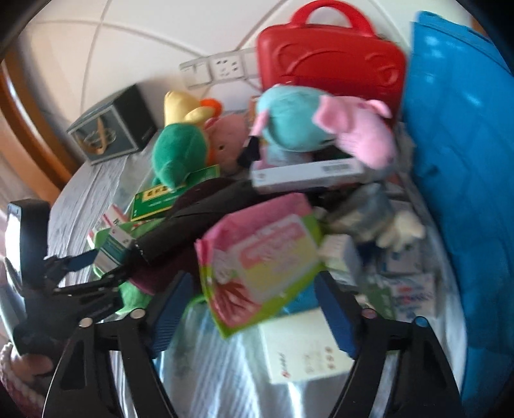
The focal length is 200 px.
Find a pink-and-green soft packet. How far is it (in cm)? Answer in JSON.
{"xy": [257, 257], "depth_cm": 17.1}
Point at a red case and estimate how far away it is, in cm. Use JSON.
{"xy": [338, 60], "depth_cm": 22.4}
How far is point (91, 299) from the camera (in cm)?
10.8
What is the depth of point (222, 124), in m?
0.308
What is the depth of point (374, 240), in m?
0.189
